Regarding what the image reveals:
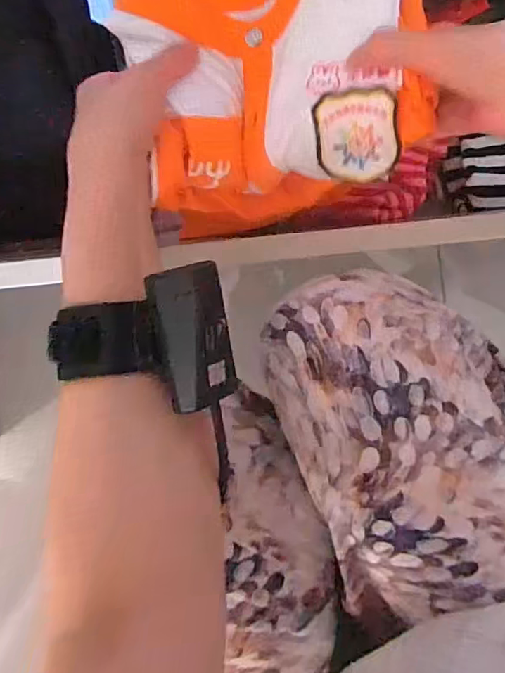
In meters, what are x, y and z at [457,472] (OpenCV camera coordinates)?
(0.120, 0.073, 0.318)

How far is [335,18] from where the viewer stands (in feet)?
0.943

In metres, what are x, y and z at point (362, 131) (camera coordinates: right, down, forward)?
(0.065, -0.120, 0.283)

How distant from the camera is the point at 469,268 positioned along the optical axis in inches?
31.64

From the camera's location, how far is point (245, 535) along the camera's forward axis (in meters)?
0.358

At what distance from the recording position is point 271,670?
387 millimetres

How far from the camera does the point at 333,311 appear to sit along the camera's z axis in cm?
30.7

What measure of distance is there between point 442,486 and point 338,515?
0.221 feet

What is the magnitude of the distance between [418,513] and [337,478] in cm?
4.8

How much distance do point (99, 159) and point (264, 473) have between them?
216 millimetres

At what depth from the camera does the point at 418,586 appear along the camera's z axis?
34.0 cm

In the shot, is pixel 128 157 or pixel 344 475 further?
pixel 344 475

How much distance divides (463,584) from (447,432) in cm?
8.5

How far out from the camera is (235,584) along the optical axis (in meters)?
0.360

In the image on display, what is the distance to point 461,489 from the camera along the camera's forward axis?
1.050 feet

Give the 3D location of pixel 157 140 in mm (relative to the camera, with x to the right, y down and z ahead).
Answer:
(-57, -120, 305)

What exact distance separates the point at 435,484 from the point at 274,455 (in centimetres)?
10.1

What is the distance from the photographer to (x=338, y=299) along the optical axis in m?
0.312
